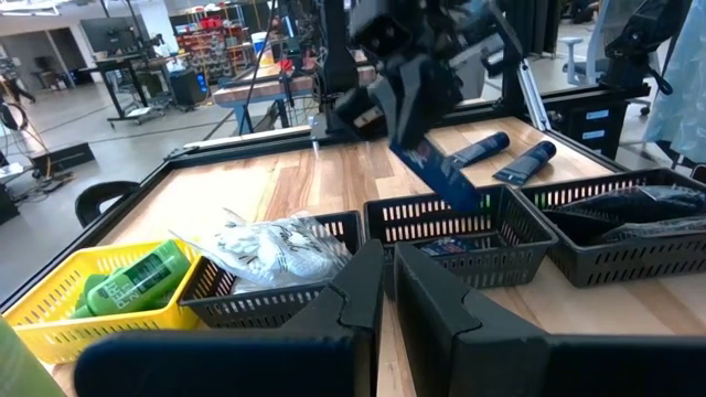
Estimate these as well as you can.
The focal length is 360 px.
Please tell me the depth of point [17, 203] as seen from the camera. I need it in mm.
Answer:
I'd estimate 3202 mm.
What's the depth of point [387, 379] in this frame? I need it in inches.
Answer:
10.1 in or so.
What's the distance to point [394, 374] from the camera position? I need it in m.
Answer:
Looks like 0.259 m.
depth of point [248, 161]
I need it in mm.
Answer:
It's 747 mm away.
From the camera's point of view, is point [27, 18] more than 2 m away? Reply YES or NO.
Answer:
YES.
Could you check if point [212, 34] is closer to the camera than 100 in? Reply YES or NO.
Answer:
NO.
